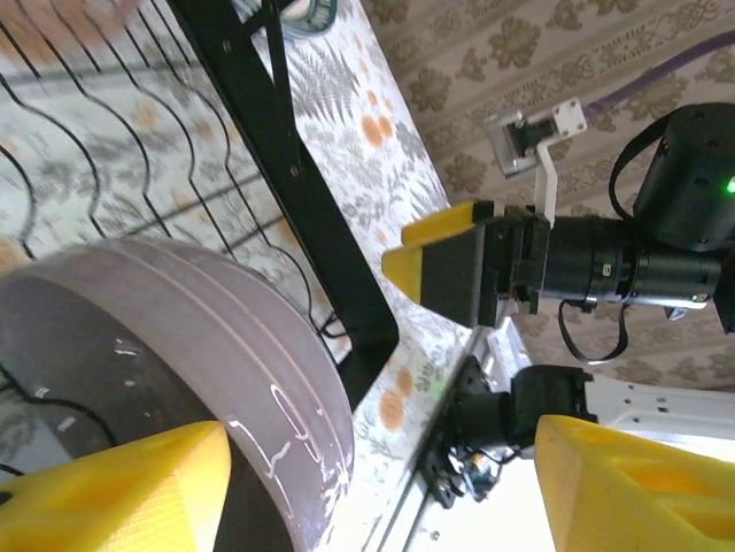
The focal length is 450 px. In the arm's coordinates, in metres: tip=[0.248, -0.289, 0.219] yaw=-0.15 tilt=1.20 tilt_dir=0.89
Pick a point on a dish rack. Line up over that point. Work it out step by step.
Dish rack: at (156, 131)
Spot straight below the gripper: (261, 453)
Error right in the image ≈ 0.006 m, ignoring height (the point only appears left of the landing spot because of the viewpoint)
Error up in the image ≈ 0.218 m
Image right, in the arm's axes = (cos(yaw), sin(yaw)) = (cos(-0.15), sin(-0.15)) = (0.989, -0.149)
Image up, in the arm's axes = (-sin(yaw), cos(yaw)) = (0.149, 0.989)
Move = error right × image right + error up × image up = 0.006 × (0.989, -0.149) + 0.218 × (0.149, 0.989) = (0.038, 0.215) m
Goal = tip + move = (0.248, -0.289) + (0.038, 0.215) = (0.286, -0.074) m
Length of the move = √(0.038² + 0.215²) = 0.218 m
Lined up before moving (within 0.02 m)? 0.218 ≥ 0.02, so no
